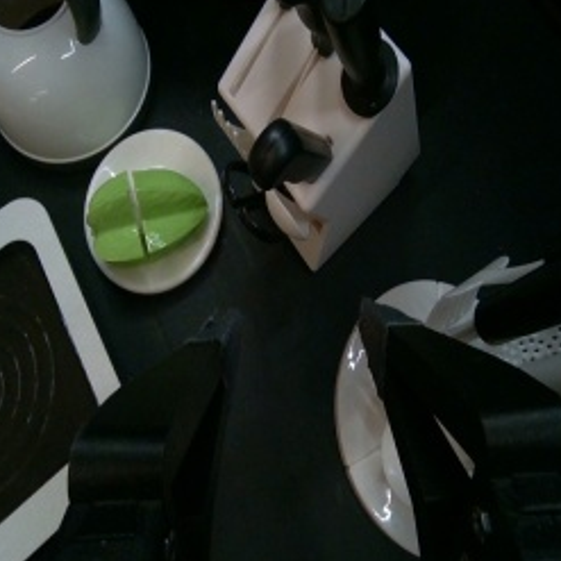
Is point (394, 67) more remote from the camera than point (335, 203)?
no
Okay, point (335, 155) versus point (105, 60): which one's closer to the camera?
That would be point (335, 155).
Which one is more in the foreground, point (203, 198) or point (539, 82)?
The closer one is point (203, 198).
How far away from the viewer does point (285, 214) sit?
It's roughly 0.218 m from the lens.
